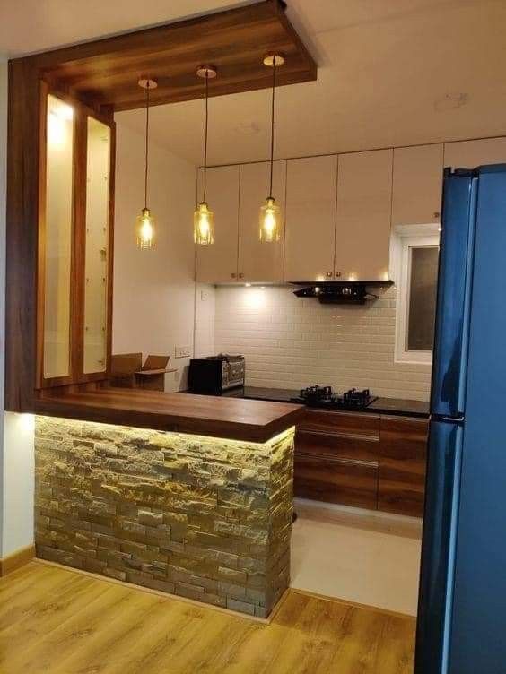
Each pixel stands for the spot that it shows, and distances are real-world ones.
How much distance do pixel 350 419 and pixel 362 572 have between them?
111cm

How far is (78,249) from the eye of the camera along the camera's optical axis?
284 centimetres

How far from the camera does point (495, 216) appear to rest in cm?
105

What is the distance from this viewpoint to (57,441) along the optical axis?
284 cm

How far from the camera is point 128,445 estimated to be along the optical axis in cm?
264

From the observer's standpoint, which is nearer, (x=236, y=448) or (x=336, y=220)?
(x=236, y=448)

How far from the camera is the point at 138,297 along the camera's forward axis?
12.4ft

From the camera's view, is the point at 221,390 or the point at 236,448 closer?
the point at 236,448

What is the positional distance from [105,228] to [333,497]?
2550 mm

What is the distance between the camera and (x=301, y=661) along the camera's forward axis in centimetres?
213

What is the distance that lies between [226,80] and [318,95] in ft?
2.03

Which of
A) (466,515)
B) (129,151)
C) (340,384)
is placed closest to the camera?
(466,515)

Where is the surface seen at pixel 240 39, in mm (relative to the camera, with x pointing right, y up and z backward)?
(-55, 1343, -2215)

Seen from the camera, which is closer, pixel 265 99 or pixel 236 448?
pixel 236 448

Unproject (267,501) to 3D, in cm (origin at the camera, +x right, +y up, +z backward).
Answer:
(7, -79, -235)

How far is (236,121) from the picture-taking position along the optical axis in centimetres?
335

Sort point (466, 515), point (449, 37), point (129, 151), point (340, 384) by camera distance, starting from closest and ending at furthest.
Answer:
point (466, 515) < point (449, 37) < point (129, 151) < point (340, 384)

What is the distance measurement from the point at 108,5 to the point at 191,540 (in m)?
2.52

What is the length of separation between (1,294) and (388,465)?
2808 millimetres

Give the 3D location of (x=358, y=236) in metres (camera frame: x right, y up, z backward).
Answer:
(0.83, 0.79, -3.86)

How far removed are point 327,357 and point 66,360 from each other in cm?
228

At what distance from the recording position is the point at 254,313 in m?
4.62

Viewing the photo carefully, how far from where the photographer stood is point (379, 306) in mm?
4148
